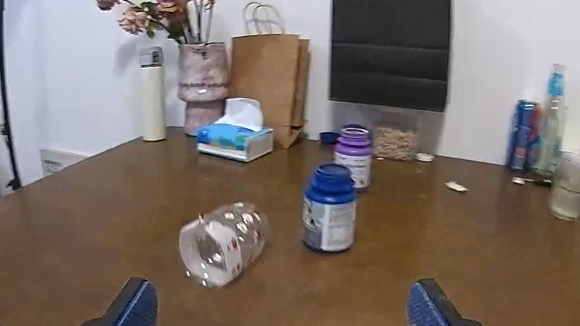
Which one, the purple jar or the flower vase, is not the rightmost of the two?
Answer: The flower vase.
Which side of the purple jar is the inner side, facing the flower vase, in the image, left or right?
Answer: Left.
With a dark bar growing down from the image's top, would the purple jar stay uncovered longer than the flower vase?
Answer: Yes.
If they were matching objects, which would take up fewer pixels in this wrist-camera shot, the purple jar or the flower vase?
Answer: The flower vase.
